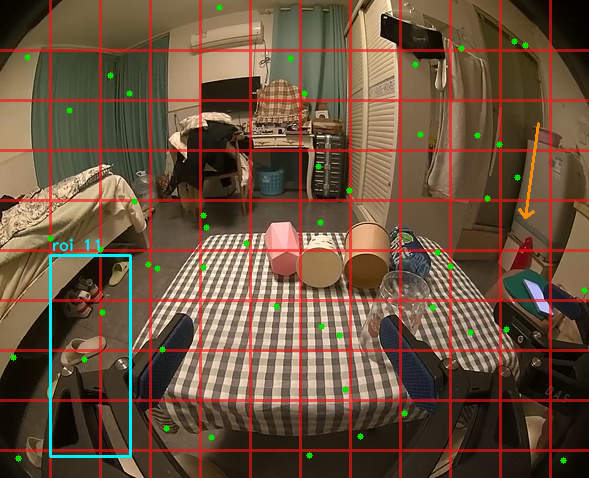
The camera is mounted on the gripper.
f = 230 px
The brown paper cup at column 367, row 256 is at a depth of 319 millimeters.
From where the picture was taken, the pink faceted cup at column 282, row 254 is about 364 millimeters away.
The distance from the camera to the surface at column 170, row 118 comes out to 2349 millimeters.
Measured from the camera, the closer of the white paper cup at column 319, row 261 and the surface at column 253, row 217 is the white paper cup at column 319, row 261.
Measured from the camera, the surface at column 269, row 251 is 390 millimeters away.
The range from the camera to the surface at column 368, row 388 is 204 millimeters.
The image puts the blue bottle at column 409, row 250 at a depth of 337 millimeters.
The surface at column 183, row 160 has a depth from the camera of 1477 millimeters.
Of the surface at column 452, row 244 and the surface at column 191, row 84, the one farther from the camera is the surface at column 191, row 84.
